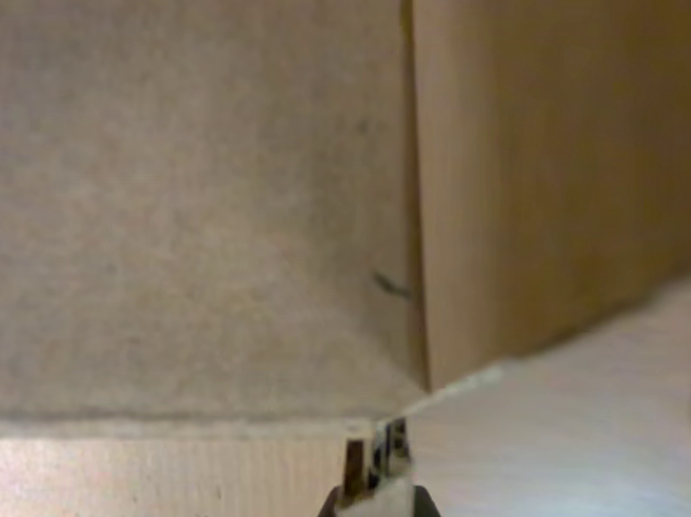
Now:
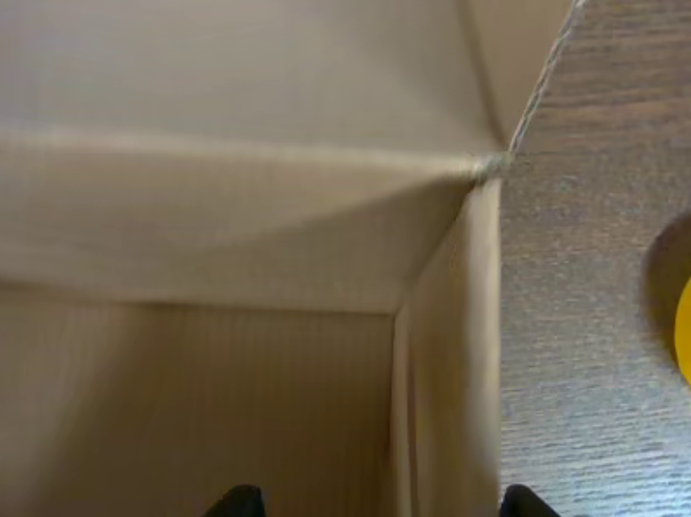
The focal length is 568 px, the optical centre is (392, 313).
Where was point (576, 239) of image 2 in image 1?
[670, 379]
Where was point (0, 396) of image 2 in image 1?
[411, 420]
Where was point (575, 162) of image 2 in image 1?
[673, 344]
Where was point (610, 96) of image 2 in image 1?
[690, 315]
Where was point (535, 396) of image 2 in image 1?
[646, 451]
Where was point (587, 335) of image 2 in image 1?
[671, 425]
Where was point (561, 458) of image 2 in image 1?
[654, 482]
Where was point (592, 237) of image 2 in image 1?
[677, 379]
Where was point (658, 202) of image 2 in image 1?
out of view
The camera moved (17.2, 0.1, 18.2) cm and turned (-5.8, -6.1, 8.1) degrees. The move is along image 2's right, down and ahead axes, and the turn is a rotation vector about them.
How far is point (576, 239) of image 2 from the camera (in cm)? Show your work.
In image 1: (670, 379)
Lens distortion: small
Corrected for the turn = (670, 379) rotated by (5.8, 6.1, -8.1) degrees = (751, 277)
Parallax in x = 751 - 576 = 175 px
Pixels from centre = 751 - 392 = 359 px
Depth = (focal length * move right - pixels from centre * move ahead) / parallax = (568 * 17.2 - 359 * 18.2) / 175 = (9769.6 - 6533.8) / 175 = 3235.8 / 175 = 18.5 cm
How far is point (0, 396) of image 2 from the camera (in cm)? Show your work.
In image 1: (411, 420)
Lens distortion: small
Corrected for the turn = (411, 420) rotated by (5.8, 6.1, -8.1) degrees = (482, 354)
Parallax in x = 482 - 0 = 482 px
Pixels from centre = 482 - 392 = 90 px
Depth = (focal length * move right - pixels from centre * move ahead) / parallax = (568 * 17.2 - 90 * 18.2) / 482 = (9769.6 - 1638) / 482 = 8131.6 / 482 = 16.9 cm
